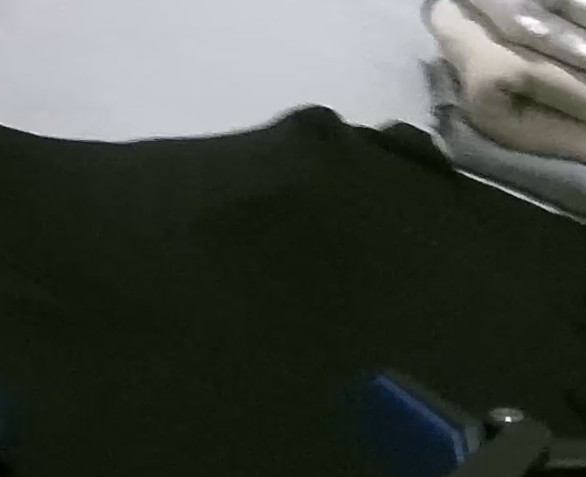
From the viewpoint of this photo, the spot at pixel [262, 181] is 296 mm away.
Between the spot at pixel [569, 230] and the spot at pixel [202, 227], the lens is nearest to the spot at pixel [202, 227].
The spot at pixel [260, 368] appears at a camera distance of 210 mm.
